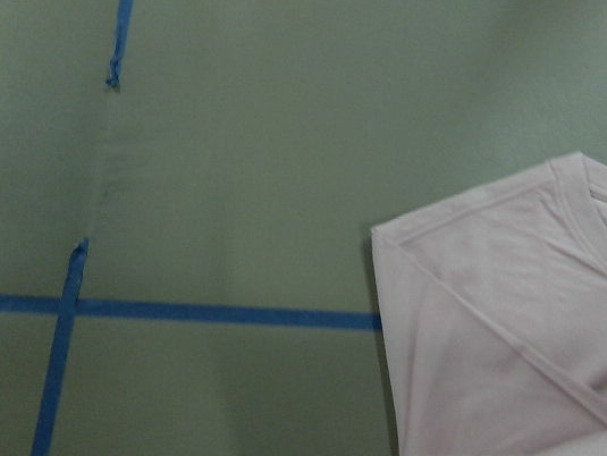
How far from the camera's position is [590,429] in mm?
265

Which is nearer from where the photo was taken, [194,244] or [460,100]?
[194,244]

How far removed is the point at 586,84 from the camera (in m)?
0.340

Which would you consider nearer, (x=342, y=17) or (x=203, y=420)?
(x=203, y=420)

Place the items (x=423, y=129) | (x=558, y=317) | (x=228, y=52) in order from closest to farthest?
(x=558, y=317) < (x=423, y=129) < (x=228, y=52)

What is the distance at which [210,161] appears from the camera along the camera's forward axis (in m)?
0.322

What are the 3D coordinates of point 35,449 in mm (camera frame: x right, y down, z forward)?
(-134, 111, 267)

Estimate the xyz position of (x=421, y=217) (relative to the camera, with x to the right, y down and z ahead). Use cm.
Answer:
(6.9, -0.6, 30.8)

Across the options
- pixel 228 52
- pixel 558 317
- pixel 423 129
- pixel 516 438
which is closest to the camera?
pixel 516 438

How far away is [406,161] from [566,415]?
164 mm

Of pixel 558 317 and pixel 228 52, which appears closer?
pixel 558 317

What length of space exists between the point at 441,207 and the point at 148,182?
0.575ft

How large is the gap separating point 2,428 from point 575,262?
1.049 ft

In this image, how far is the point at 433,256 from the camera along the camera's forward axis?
0.981 ft

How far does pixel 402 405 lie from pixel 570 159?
0.183 m

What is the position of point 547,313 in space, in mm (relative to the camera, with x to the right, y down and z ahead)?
(134, 47, 286)

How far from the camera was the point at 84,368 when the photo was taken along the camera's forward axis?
0.919 feet

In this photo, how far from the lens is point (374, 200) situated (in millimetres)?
312

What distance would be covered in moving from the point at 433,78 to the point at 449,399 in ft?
0.654

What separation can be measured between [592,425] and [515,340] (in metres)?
0.056

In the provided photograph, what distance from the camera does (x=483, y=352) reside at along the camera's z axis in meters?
0.278

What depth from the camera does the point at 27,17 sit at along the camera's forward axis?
1.185ft

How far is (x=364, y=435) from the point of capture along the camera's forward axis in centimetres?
26.7
